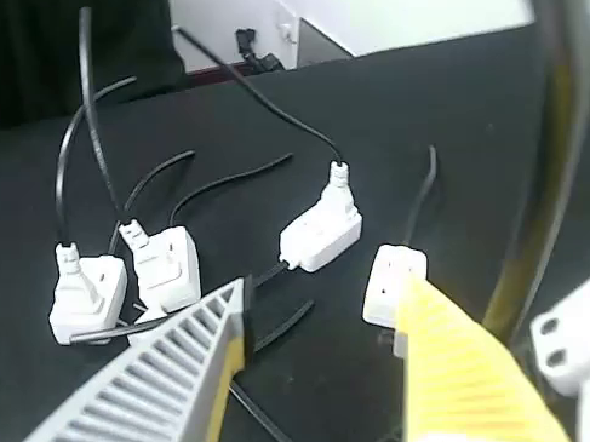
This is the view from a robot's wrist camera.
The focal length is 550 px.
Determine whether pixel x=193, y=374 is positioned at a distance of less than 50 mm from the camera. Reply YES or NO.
NO
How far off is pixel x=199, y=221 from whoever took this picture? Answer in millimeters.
Roughly 374 mm
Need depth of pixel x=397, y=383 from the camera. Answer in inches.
Roughly 11.4 in
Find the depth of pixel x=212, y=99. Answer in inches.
Roughly 19.3 in
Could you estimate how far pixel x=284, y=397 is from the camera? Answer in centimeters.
Roughly 28.1 cm
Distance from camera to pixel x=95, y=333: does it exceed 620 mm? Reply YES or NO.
NO
